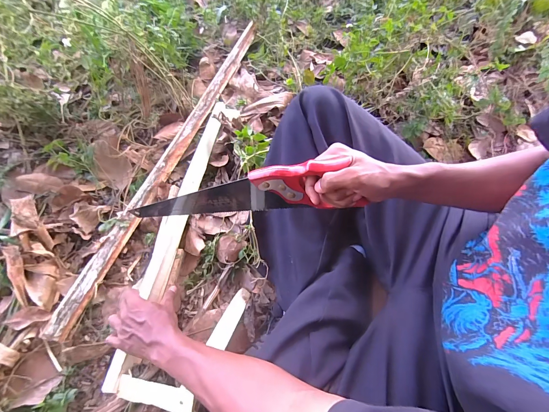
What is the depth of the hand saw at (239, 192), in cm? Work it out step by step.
Edges: (131, 212), (326, 203)
Actual span ≈ 30.9 cm
Apparent span = √((326 - 131)² + (212 - 203)²) = 195 px
Focal length ≈ 270 px
Depth = focal length × actual span / apparent span = 270 × 30.9 / 195 = 42.8 cm
